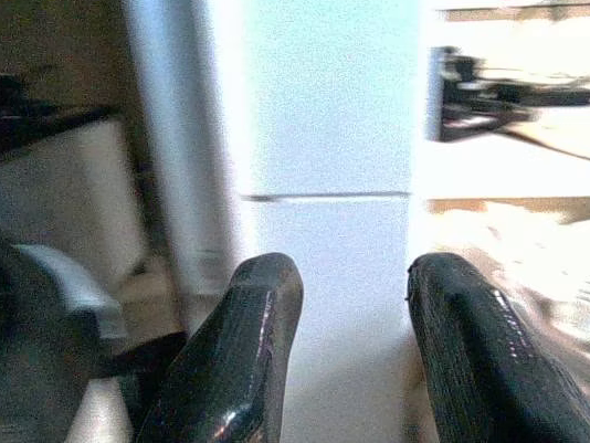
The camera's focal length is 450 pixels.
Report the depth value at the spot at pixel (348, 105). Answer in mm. 295 millimeters
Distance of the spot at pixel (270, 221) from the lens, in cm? 33 centimeters
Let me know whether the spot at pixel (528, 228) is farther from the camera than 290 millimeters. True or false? True
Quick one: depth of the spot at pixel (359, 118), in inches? 12 inches
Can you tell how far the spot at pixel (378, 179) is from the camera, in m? 0.32 meters
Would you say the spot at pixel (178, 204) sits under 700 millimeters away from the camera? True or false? True
